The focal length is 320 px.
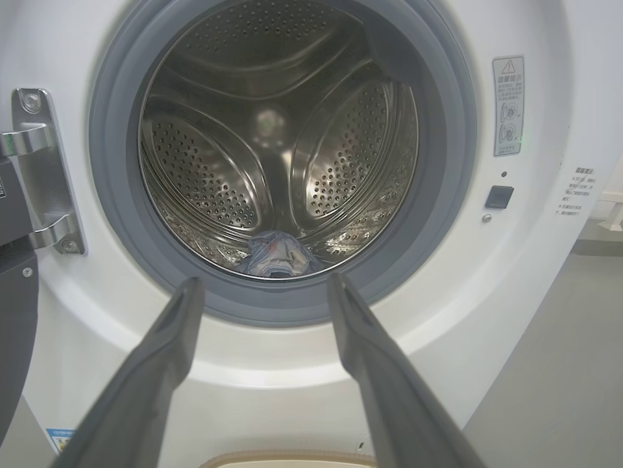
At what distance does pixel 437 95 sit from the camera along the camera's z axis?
0.262 meters

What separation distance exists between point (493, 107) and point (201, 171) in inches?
19.18

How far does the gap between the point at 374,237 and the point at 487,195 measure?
0.119 meters

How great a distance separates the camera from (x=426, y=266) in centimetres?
34.8

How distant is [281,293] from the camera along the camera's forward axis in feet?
1.211

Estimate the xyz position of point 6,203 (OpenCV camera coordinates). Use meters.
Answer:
(-0.210, -0.021, 0.190)

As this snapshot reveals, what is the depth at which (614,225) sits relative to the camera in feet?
4.332

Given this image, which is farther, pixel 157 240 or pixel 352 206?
pixel 352 206

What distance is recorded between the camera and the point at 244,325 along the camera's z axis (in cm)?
35.5

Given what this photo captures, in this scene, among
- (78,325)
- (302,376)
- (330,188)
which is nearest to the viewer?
(78,325)

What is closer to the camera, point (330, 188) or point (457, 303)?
point (457, 303)

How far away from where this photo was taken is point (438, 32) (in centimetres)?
23.7

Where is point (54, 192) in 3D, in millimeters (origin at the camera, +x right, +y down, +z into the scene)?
(-211, -34, 235)

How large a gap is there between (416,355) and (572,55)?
31.6 cm

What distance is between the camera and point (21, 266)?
0.209 meters

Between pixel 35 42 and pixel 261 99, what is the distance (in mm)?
372

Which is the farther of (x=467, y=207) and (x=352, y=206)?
(x=352, y=206)

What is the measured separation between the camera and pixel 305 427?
0.436m

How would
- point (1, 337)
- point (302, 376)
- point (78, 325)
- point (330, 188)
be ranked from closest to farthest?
point (1, 337), point (78, 325), point (302, 376), point (330, 188)

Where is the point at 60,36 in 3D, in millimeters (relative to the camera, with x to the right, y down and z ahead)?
(-173, -137, 191)

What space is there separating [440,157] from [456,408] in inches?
14.16

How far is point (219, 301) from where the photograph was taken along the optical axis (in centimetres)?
33.1

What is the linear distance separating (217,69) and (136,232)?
0.355 meters
